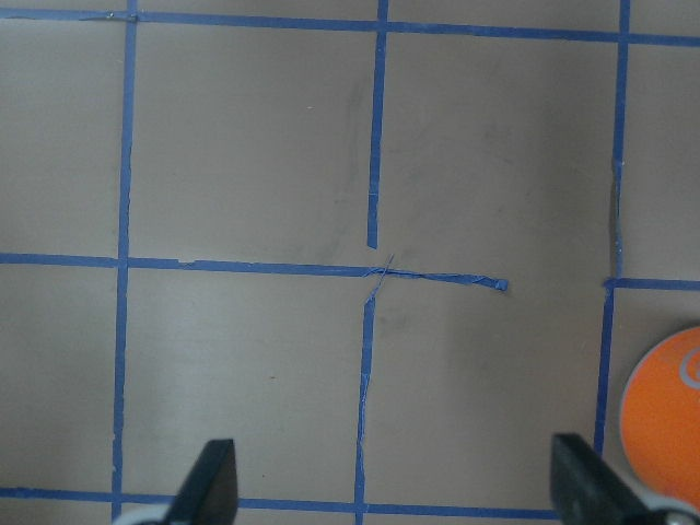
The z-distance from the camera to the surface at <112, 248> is 20 inches.
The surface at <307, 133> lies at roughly 20 inches from the camera.
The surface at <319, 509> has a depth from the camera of 20 inches.
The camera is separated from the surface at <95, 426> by 20 inches.
